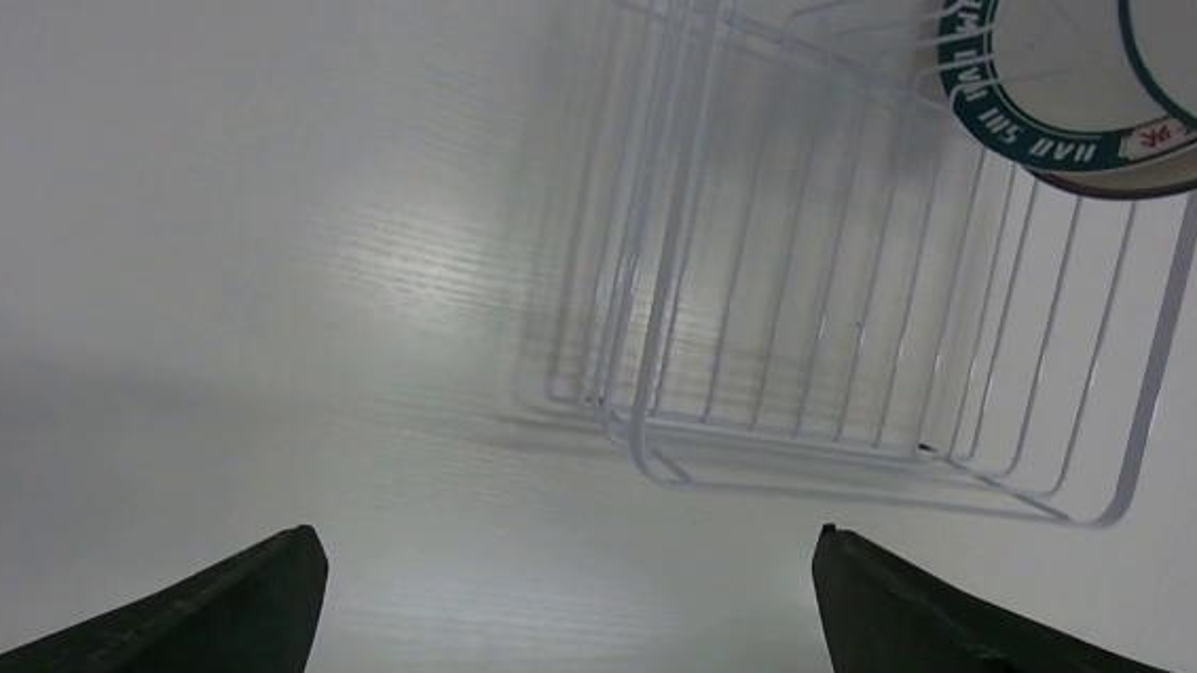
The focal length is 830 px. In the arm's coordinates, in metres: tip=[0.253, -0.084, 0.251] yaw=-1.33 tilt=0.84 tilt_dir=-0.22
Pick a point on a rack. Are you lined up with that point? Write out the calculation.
Rack: pixel (827, 301)
Spot straight below the gripper: (343, 415)
Gap right in the image ~ 0.270 m
Gap up in the image ~ 0.050 m
Image right, in the arm's axes = (cos(yaw), sin(yaw)) = (cos(-1.33), sin(-1.33)) = (0.238, -0.971)
Image up, in the arm's axes = (-sin(yaw), cos(yaw)) = (0.971, 0.238)
Move = gap right * image right + gap up * image up = 0.270 * (0.238, -0.971) + 0.050 * (0.971, 0.238) = (0.113, -0.250) m
Goal = tip + move = (0.253, -0.084) + (0.113, -0.250) = (0.366, -0.334) m
Length of the move = sqrt(0.113**2 + (-0.250)**2) = 0.274 m
Lined up (within 0.02 m)? 0.274 >= 0.02, so no
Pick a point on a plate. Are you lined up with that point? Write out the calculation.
Plate: pixel (1043, 85)
Spot straight below the gripper: (343, 415)
Gap right in the image ~ 0.352 m
Gap up in the image ~ 0.161 m
Image right, in the arm's axes = (cos(yaw), sin(yaw)) = (cos(-1.33), sin(-1.33)) = (0.238, -0.971)
Image up, in the arm's axes = (-sin(yaw), cos(yaw)) = (0.971, 0.238)
Move = gap right * image right + gap up * image up = 0.352 * (0.238, -0.971) + 0.161 * (0.971, 0.238) = (0.240, -0.303) m
Goal = tip + move = (0.253, -0.084) + (0.240, -0.303) = (0.493, -0.387) m
Length of the move = sqrt(0.240**2 + (-0.303)**2) = 0.387 m
Lined up (within 0.02 m)? 0.387 >= 0.02, so no
